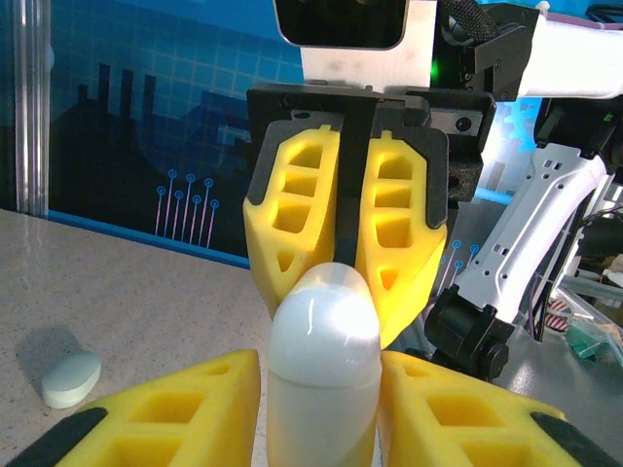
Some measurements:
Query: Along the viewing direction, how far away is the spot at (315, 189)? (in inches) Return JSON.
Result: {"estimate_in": 4.8}
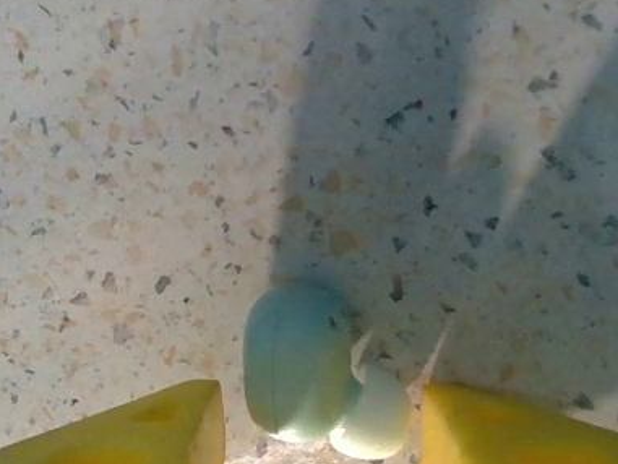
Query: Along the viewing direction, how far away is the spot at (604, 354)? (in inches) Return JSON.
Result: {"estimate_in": 3.4}
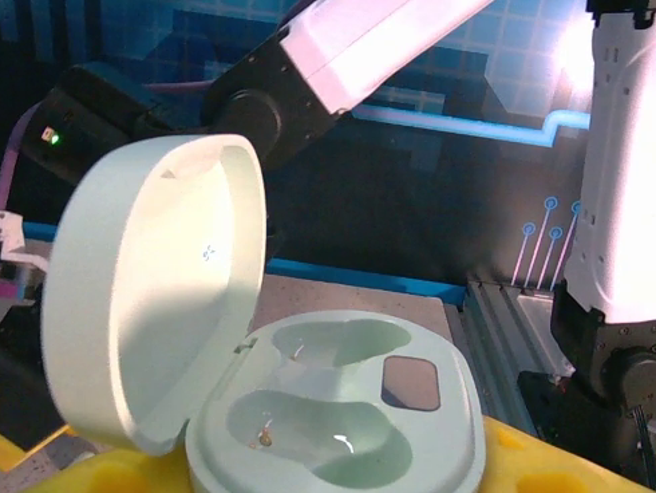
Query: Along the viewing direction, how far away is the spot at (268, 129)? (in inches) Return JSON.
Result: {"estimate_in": 10.8}
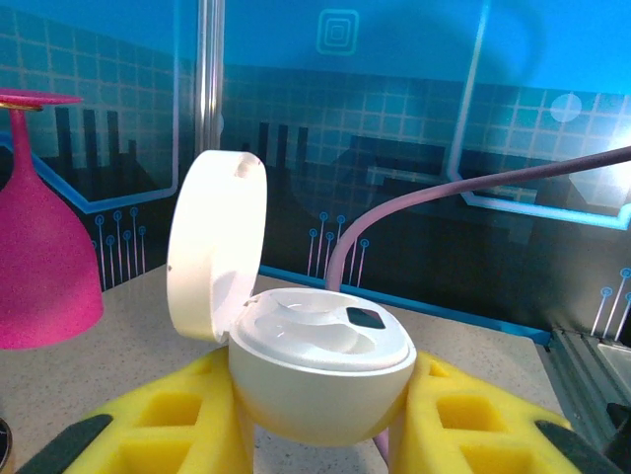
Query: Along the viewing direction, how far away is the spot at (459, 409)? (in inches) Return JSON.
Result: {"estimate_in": 2.7}
